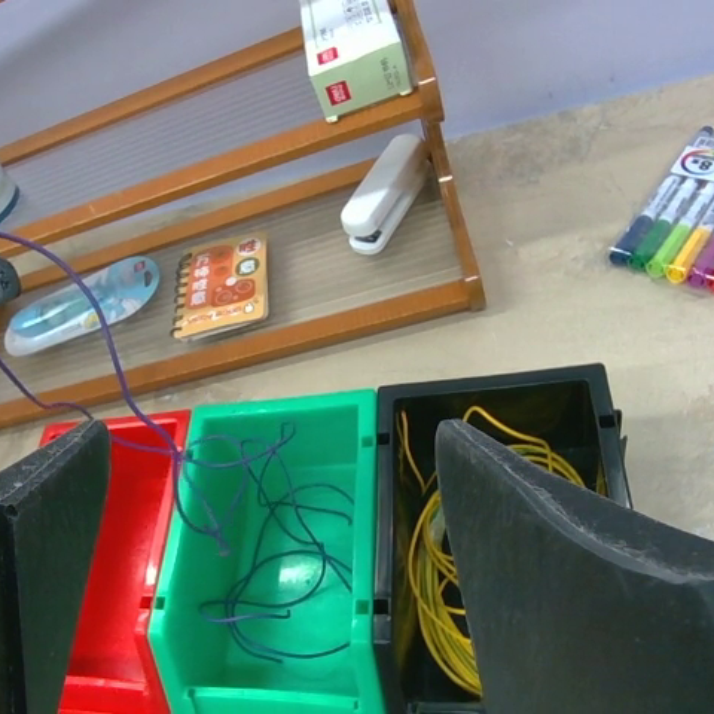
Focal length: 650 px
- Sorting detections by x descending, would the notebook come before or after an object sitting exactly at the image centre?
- after
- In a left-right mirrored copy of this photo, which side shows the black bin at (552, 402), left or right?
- left
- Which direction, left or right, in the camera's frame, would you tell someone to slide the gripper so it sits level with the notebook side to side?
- left
